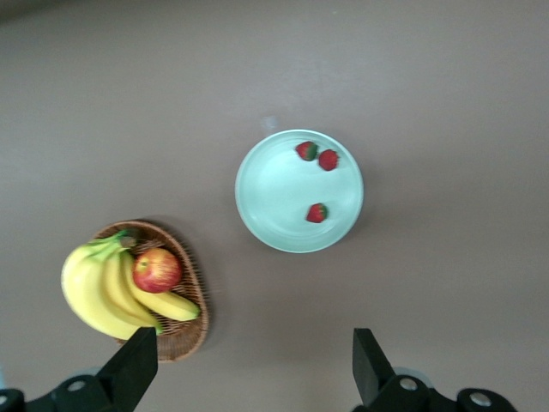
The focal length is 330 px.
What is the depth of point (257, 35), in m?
0.50
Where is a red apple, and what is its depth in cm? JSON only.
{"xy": [158, 269], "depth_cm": 53.6}
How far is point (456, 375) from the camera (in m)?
0.59
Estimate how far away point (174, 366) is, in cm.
66.0
